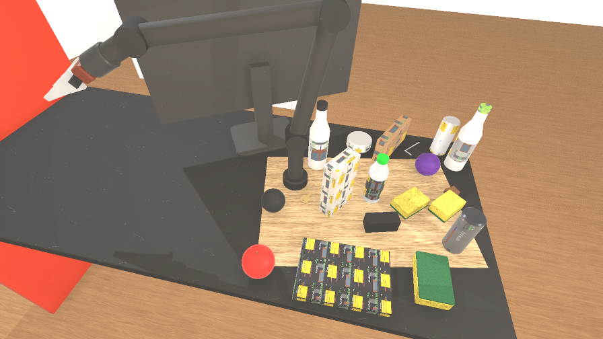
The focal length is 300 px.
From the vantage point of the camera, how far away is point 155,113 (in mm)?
1138

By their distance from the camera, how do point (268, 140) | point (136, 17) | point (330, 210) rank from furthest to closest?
1. point (268, 140)
2. point (330, 210)
3. point (136, 17)

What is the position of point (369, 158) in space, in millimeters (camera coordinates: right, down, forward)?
(231, -37, 996)

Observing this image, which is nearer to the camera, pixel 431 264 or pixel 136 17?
pixel 136 17

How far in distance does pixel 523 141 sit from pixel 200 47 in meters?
2.488

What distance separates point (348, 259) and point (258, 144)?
49.9cm

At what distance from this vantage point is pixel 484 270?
2.385ft

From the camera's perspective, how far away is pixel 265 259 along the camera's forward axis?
2.156 ft

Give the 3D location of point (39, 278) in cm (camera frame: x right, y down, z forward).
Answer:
(-109.1, 45.5, 122.8)

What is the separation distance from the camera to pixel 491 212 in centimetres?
179.1

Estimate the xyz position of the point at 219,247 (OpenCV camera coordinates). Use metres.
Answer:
(-0.209, 0.199, 0.750)

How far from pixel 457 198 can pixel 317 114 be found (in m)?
0.460

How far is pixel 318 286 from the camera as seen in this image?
665mm

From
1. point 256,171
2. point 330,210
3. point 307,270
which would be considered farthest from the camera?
point 256,171

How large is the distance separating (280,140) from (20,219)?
757 mm

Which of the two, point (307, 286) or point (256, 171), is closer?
point (307, 286)

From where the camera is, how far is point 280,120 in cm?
111.5

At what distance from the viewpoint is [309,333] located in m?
1.299

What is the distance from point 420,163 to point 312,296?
0.521 meters

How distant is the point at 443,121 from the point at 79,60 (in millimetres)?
961

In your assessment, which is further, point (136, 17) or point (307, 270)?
point (307, 270)

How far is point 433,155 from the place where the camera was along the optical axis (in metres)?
0.905

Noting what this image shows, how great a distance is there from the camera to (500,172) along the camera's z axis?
2035 millimetres
